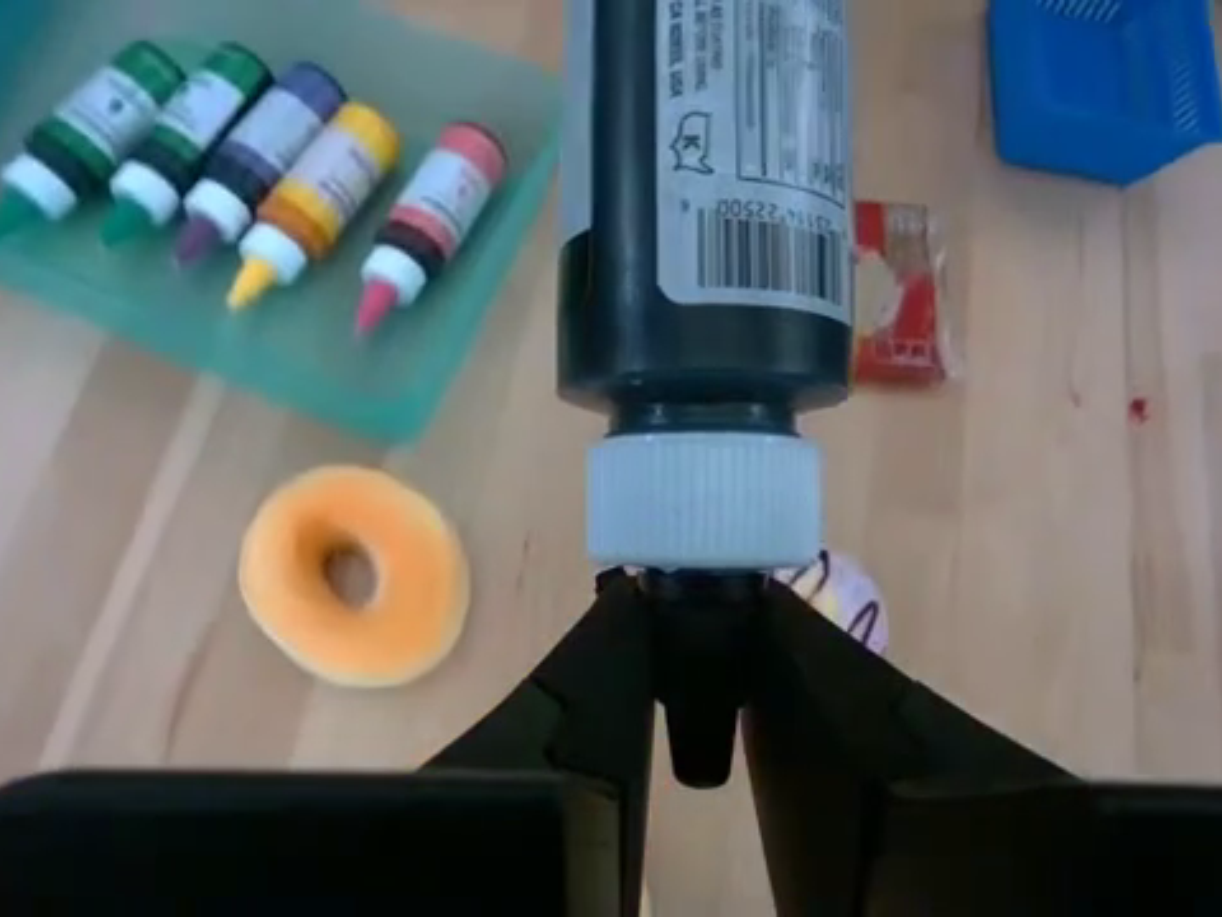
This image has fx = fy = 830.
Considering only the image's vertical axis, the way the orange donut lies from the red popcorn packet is down.
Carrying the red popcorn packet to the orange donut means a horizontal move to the left in the frame.
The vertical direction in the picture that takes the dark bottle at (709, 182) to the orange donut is down.
